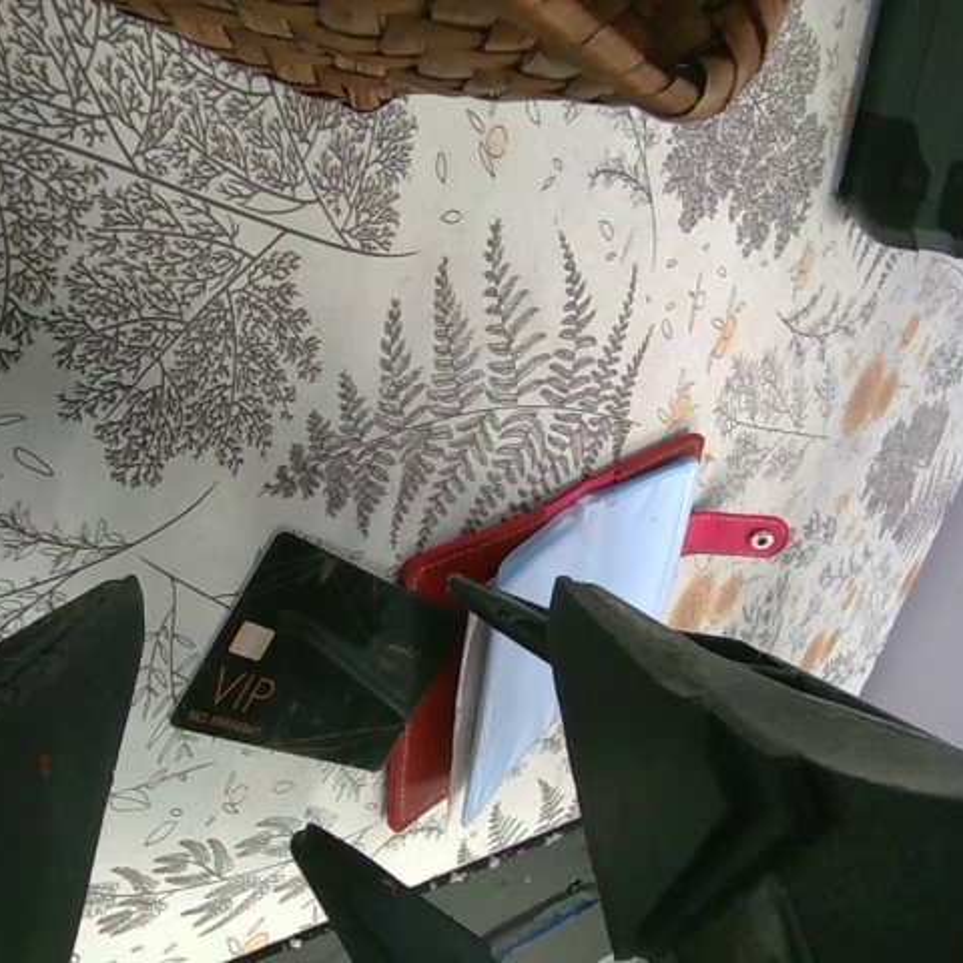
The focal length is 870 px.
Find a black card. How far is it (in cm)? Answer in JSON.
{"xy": [330, 651], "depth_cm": 23.1}
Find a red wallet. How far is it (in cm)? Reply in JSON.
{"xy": [727, 532], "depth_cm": 38.4}
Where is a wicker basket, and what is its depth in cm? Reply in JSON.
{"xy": [554, 59], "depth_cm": 10.4}
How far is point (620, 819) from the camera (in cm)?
11.0
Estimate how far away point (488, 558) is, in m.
0.27
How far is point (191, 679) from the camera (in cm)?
20.3
